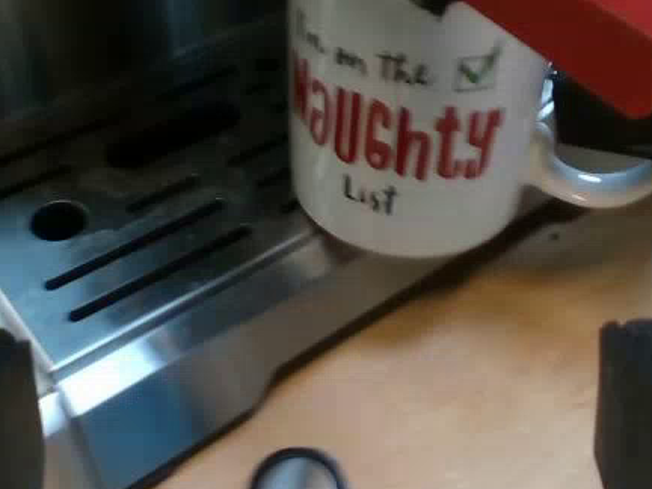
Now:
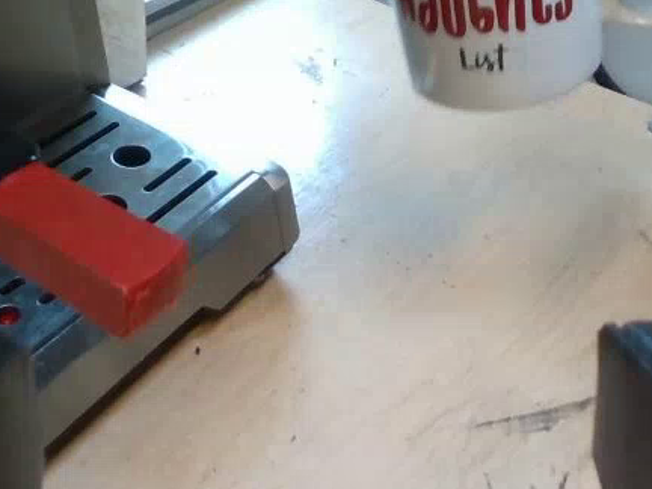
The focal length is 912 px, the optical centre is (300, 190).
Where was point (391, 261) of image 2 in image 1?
out of view
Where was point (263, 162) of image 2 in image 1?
out of view
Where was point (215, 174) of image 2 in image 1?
hidden
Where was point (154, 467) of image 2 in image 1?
[503, 343]
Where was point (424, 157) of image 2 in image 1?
out of view
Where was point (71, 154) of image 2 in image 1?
hidden
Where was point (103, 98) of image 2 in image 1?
out of view
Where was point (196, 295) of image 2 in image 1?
hidden
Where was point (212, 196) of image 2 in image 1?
hidden
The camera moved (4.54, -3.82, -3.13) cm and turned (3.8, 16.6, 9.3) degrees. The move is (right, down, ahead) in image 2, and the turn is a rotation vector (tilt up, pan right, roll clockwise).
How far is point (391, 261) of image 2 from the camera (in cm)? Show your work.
Same point in image 1: out of view, so can't triangulate
Depth by eye ~ 48.8 cm
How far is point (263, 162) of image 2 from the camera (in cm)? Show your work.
Same point in image 1: out of view, so can't triangulate
Depth by eye ~ 45.7 cm
